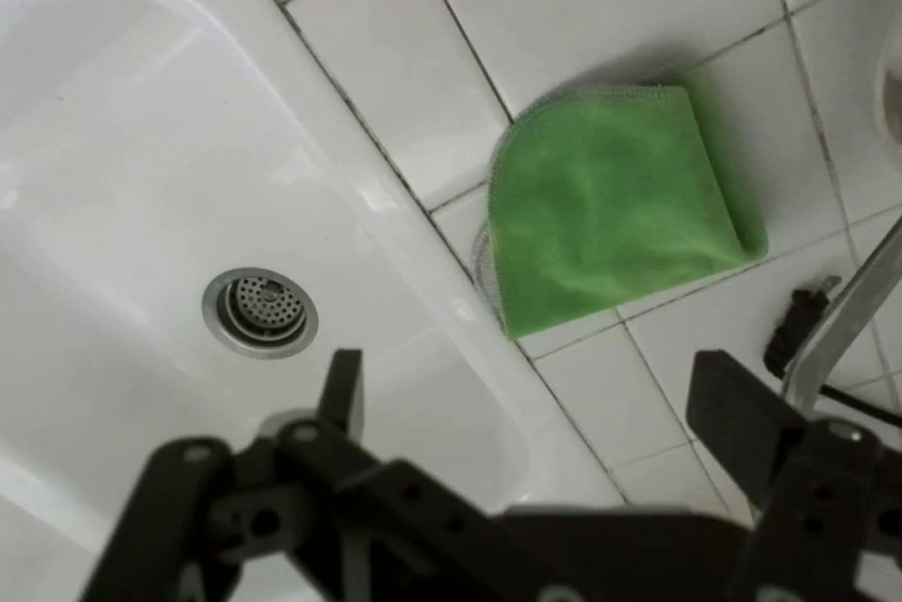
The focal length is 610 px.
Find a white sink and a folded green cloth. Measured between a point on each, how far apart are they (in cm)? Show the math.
White sink: pixel (86, 218), depth ~ 52.2 cm
Folded green cloth: pixel (613, 209), depth ~ 27.0 cm
Gap across the image ~ 36.8 cm
Depth gap = 52.2 - 27.0 = 25.2 cm
Straight-line distance = sqrt(gap across the image**2 + depth gap**2) = sqrt(36.8**2 + 25.2**2) = 44.6 cm
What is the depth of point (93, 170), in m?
0.497
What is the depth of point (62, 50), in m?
0.422
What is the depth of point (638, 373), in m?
0.354
